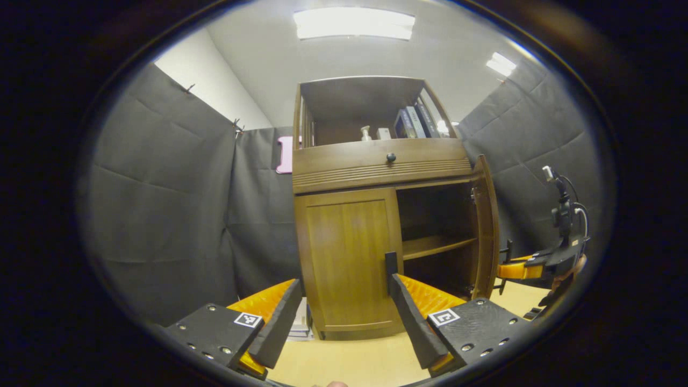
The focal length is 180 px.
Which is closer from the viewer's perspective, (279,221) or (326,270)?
(326,270)

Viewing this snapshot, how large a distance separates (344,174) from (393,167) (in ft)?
0.43

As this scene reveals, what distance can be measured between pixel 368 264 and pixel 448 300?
0.33 m

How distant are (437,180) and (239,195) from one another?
0.77 meters

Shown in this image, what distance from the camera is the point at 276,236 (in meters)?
0.70

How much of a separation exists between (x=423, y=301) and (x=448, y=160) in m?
0.45

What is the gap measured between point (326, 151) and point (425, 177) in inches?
10.82

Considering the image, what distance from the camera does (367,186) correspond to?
1.391 ft

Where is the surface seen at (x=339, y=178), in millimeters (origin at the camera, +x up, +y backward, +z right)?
(51, -429, -10)

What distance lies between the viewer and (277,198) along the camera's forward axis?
715 millimetres

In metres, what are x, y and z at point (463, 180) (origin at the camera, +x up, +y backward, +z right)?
(0.051, -0.401, 0.339)

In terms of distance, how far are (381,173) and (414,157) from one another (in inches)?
4.35

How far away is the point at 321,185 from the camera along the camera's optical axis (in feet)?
1.39

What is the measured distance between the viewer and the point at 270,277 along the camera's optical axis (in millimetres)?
680

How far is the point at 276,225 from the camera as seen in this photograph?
702 mm

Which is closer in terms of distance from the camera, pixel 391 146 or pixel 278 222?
pixel 391 146

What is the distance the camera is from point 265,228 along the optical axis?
700 millimetres

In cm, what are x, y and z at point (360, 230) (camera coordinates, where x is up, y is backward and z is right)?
(-9.2, -40.0, 4.0)

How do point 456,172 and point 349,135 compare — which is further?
point 349,135

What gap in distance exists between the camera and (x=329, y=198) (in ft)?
1.35

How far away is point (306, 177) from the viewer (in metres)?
0.43
